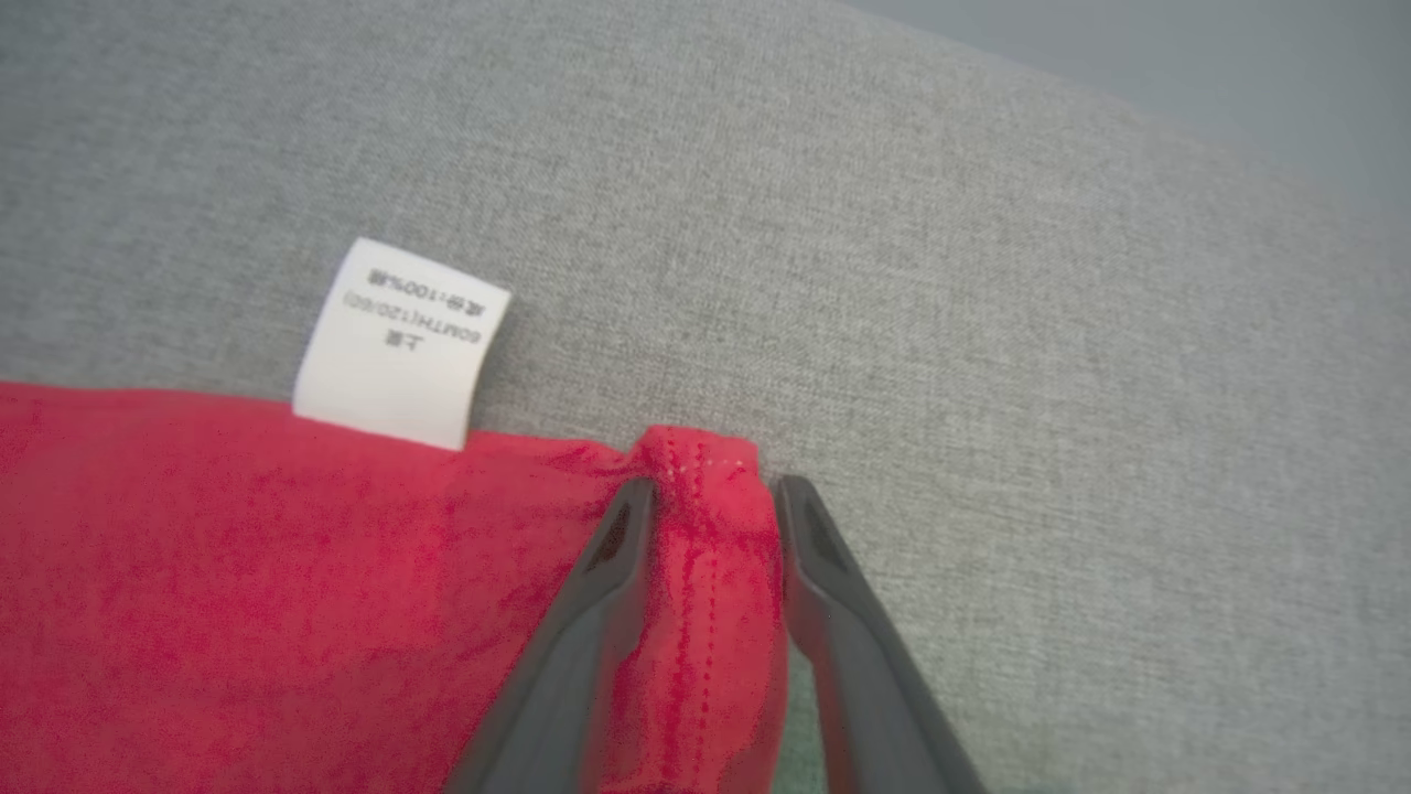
Express the location of the small white rectangular care label relative to the camera as a 3D vector in centimetres, with the axes being x forward, y left, z up.
8.3, 4.6, 1.8

